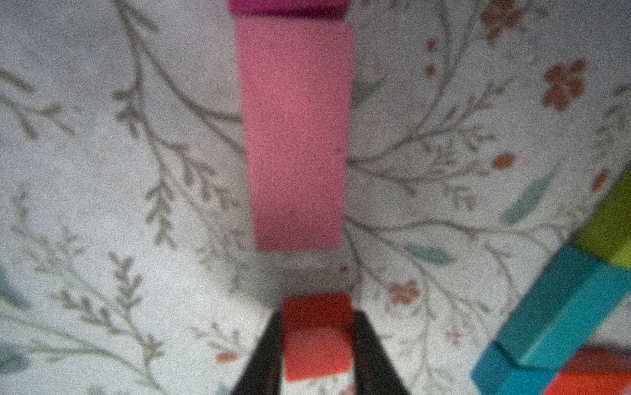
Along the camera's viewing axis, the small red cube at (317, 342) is 9 centimetres out.
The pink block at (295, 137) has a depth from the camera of 6 centimetres.
